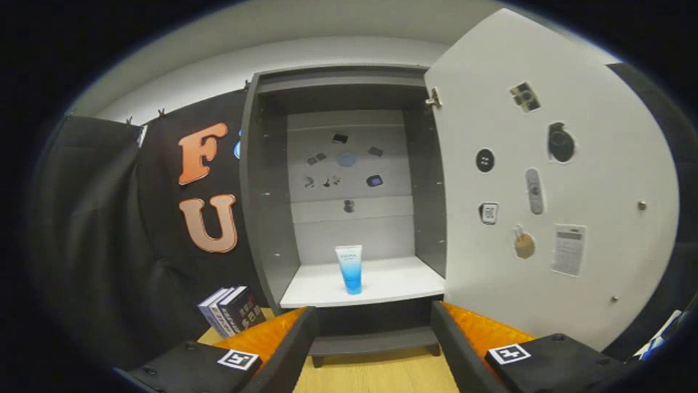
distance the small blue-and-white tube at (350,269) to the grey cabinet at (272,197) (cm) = 26.6
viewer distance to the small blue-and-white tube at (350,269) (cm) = 47.6
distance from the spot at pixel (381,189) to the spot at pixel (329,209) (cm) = 18.0
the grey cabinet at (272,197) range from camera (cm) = 55.2
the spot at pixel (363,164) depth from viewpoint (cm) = 75.3
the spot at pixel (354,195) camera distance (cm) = 75.5
